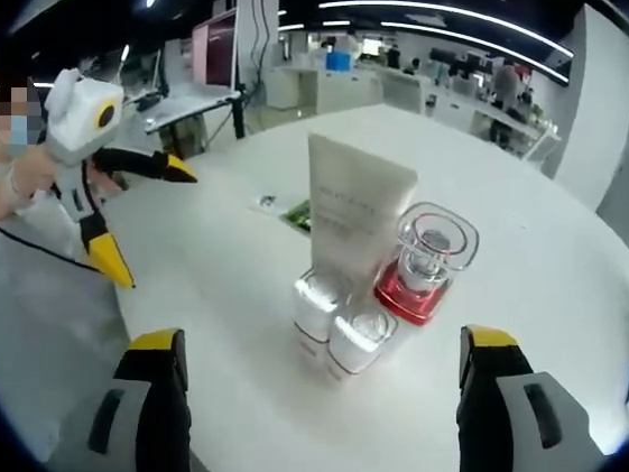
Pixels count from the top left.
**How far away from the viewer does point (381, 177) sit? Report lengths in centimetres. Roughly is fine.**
10 centimetres

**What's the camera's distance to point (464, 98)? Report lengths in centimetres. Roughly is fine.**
213 centimetres

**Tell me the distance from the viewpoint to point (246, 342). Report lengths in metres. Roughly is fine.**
0.22 metres

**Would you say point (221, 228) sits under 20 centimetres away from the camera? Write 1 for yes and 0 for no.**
0

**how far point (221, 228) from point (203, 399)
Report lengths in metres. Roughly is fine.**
0.24 metres

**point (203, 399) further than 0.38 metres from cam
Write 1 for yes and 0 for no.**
0

